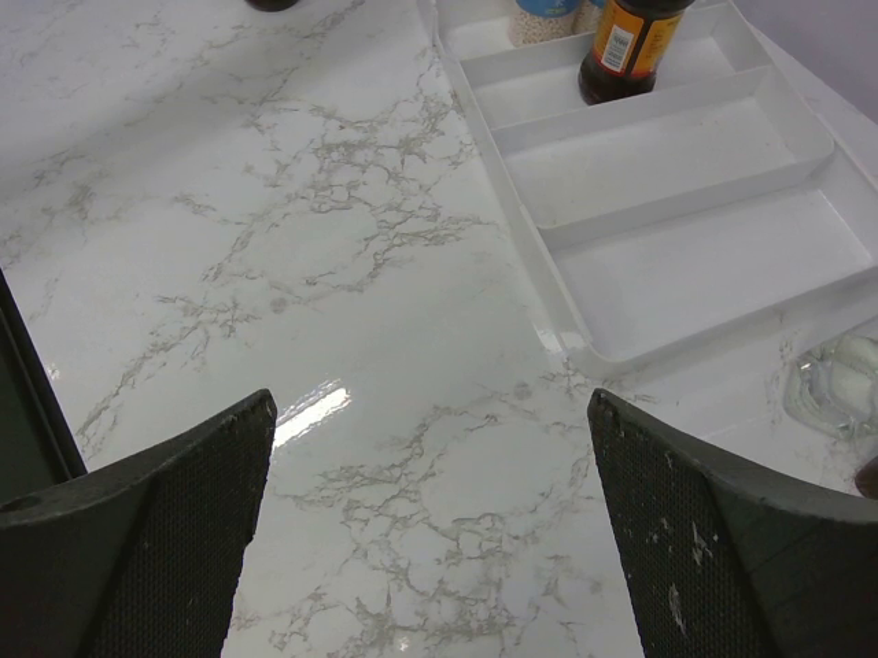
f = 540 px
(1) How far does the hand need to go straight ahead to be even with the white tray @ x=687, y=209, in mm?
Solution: Estimated 271 mm.
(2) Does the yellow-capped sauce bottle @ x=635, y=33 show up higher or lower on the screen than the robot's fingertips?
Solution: In the picture, the yellow-capped sauce bottle @ x=635, y=33 appears higher than the robot's fingertips.
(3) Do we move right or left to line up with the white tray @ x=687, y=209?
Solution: Easy: right.
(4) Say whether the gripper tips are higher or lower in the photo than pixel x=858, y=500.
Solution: In the photo, the gripper tips appear higher than pixel x=858, y=500.
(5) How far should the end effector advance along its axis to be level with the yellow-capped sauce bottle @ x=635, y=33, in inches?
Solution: 13.7 in or so.
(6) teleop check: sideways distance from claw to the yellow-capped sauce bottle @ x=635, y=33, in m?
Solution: Something like 0.154 m right.
